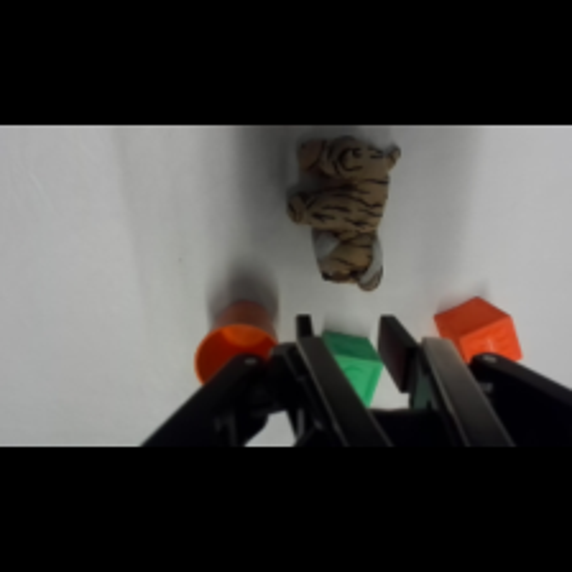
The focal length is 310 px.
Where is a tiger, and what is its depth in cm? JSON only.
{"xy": [343, 210], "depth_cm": 26.7}
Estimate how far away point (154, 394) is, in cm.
37.2
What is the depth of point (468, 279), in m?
0.346
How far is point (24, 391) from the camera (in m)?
0.361
